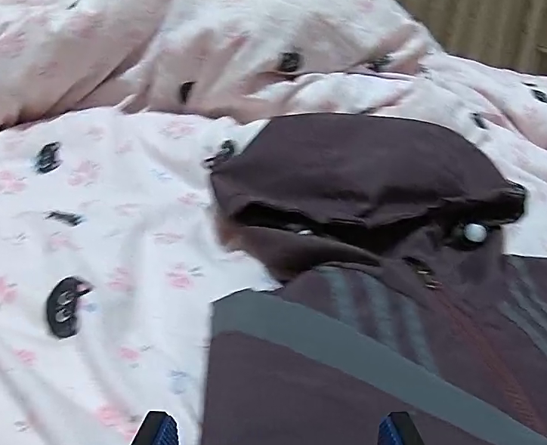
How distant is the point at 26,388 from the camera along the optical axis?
0.166m

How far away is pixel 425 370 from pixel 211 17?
0.361 m

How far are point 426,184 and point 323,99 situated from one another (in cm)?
15.5

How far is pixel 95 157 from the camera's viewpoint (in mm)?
385

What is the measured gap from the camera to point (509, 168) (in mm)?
443

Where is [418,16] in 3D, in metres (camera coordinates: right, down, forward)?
(0.639, -0.955, 1.888)

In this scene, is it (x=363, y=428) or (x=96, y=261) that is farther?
(x=96, y=261)

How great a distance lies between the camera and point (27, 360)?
0.185m

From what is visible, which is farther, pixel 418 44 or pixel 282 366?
pixel 418 44

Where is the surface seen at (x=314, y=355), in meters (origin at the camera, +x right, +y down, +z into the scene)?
(0.017, 0.052, 0.178)

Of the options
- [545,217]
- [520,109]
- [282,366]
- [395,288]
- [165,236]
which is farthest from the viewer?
[520,109]

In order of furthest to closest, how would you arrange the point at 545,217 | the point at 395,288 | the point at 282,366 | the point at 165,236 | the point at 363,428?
the point at 545,217
the point at 165,236
the point at 395,288
the point at 282,366
the point at 363,428

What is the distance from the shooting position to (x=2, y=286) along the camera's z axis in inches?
8.89

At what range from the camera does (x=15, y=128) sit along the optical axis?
16.31 inches

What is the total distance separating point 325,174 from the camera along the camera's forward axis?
32.3 centimetres

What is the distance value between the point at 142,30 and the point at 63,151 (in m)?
0.146

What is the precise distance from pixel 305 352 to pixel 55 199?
0.260 metres

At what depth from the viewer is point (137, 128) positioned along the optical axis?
1.308 feet

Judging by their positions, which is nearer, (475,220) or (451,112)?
(475,220)

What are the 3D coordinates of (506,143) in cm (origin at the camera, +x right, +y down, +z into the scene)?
(26.9, -10.1, 49.0)

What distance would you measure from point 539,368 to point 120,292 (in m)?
0.226

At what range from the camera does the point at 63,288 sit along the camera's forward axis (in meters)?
0.220

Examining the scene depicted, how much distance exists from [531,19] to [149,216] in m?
2.202
